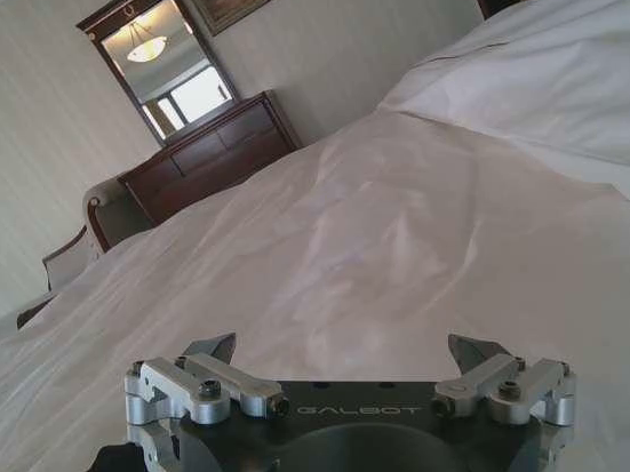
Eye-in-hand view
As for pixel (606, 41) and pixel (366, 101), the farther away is pixel (366, 101).
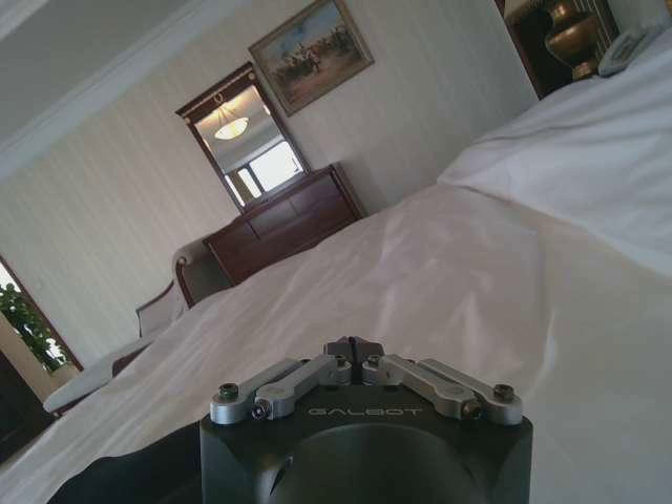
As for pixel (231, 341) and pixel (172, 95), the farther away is pixel (172, 95).
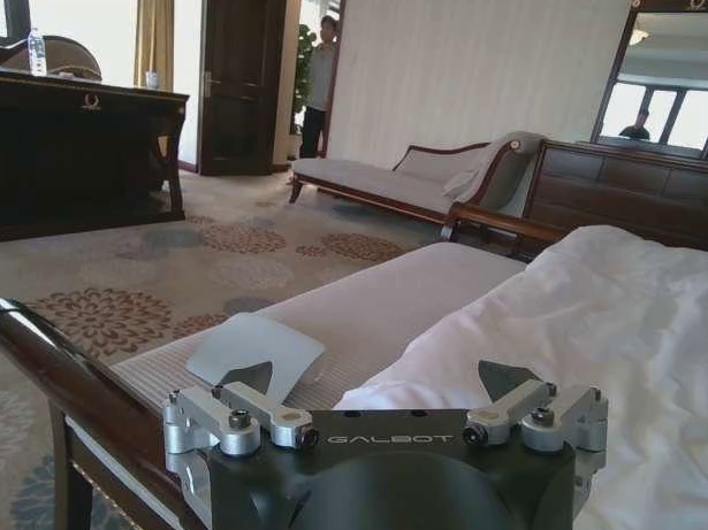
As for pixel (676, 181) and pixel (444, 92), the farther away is pixel (444, 92).
